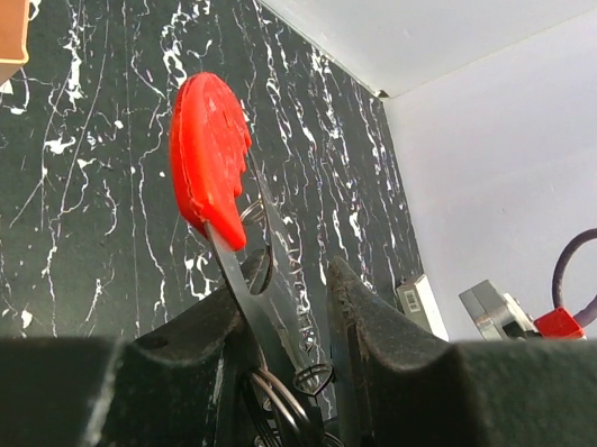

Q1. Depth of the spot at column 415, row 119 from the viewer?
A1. 883 mm.

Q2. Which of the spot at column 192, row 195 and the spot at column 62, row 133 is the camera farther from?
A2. The spot at column 62, row 133.

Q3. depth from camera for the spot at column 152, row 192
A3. 335 mm.

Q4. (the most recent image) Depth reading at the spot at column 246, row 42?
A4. 514 mm.

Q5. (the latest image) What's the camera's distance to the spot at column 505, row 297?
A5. 259 mm.

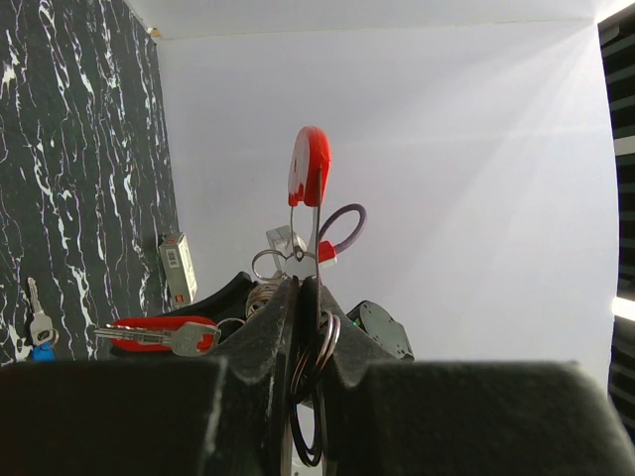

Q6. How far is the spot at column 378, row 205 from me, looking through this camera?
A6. 831 mm.

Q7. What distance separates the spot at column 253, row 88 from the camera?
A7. 807 mm.

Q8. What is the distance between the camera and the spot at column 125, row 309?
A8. 471 mm.

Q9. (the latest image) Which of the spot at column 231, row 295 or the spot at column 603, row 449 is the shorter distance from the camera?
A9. The spot at column 603, row 449.

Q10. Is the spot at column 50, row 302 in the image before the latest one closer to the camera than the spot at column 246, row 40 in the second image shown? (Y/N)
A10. Y.

